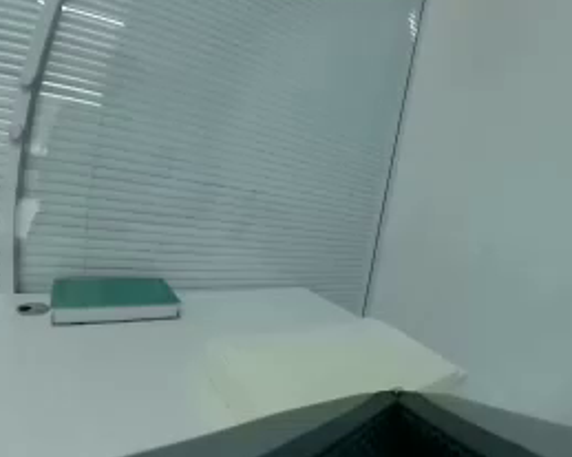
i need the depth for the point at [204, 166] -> 0.880 meters
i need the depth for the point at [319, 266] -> 1.104 meters
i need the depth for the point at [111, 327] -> 0.630 meters
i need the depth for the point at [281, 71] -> 0.919 meters
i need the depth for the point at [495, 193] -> 0.916 meters
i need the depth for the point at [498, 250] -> 0.904 meters
